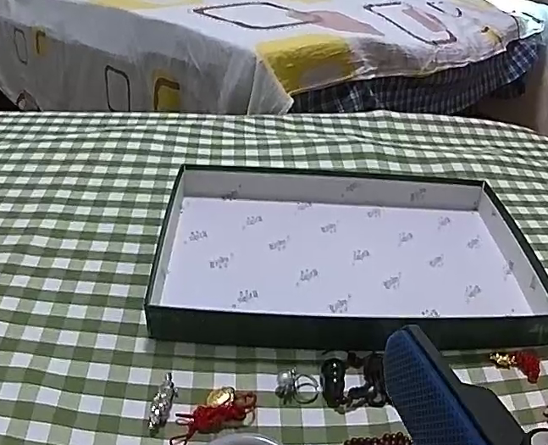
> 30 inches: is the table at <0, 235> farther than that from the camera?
No
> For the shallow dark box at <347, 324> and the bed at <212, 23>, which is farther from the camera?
bed
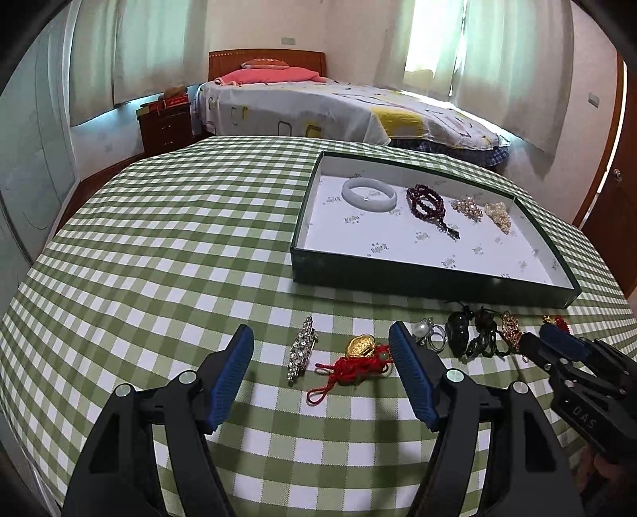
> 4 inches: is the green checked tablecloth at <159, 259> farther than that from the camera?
Yes
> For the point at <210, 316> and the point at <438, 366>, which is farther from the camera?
point at <210, 316>
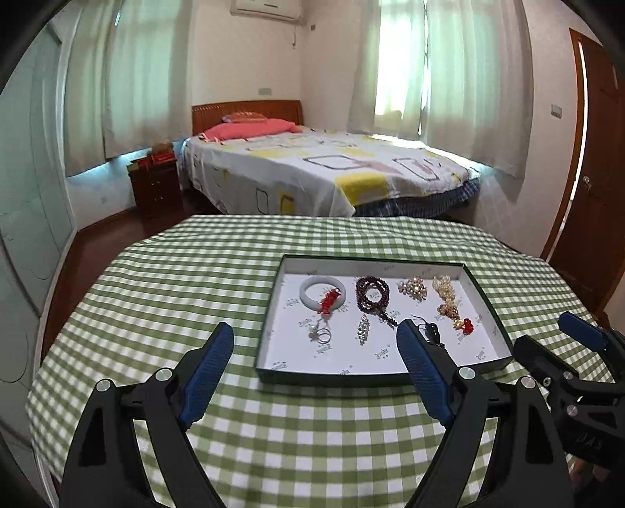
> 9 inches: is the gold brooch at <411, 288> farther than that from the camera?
Yes
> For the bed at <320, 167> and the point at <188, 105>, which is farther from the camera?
point at <188, 105>
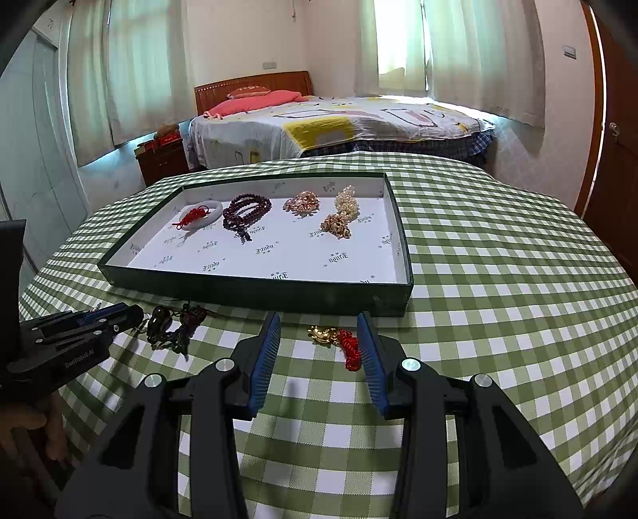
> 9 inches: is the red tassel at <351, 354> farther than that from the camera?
No
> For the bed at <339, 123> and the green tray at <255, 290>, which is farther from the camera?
bed
